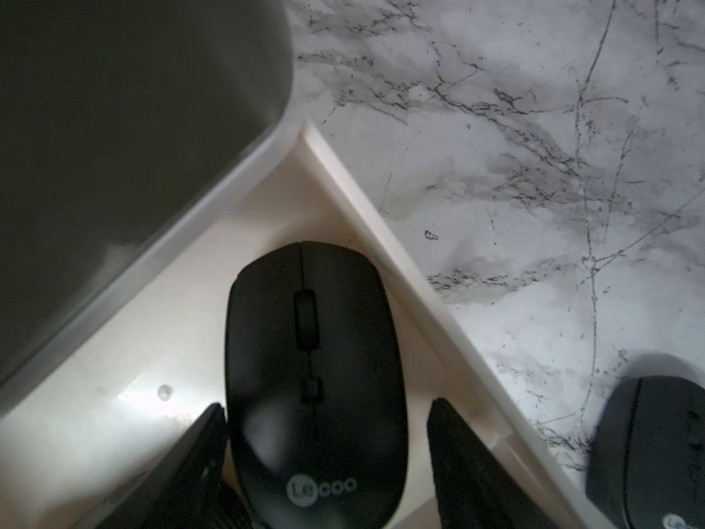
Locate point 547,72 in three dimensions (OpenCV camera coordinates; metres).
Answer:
(0.117, -0.109, 0.190)

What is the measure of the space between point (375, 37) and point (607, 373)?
23.8cm

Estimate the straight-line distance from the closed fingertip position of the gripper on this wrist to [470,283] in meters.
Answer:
0.13

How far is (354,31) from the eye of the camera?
0.605 ft

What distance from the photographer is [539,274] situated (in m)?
0.19

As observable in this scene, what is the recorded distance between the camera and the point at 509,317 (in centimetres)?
19.2

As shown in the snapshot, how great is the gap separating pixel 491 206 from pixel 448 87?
0.239 ft

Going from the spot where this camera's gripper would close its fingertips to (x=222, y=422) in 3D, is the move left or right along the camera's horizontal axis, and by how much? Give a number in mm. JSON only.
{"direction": "left", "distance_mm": 30}

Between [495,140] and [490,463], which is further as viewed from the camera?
[495,140]

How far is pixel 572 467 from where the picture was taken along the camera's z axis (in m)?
0.20

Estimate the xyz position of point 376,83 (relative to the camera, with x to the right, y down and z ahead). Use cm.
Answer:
(1.4, -10.6, 18.5)

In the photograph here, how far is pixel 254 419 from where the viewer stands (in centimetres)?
9.5

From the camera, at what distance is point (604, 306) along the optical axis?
0.639 feet

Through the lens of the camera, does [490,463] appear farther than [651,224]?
No

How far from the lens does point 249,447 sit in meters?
0.09

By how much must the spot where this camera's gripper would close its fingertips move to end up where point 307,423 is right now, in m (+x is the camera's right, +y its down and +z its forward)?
(-0.005, 0.000, 0.000)

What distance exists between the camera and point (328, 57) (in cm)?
18.4

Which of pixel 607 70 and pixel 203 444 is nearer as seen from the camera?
pixel 203 444

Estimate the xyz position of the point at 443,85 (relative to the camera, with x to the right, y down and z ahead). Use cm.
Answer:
(5.5, -10.3, 18.7)

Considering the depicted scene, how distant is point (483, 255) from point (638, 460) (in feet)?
0.42

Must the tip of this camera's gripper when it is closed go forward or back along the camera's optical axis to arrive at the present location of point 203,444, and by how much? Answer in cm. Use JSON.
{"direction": "back", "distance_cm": 1.9}

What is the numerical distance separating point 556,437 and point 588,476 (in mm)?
29

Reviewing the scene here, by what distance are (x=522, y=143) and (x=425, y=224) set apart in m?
0.07

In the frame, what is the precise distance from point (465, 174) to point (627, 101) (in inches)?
4.03

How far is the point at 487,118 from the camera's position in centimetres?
18.9
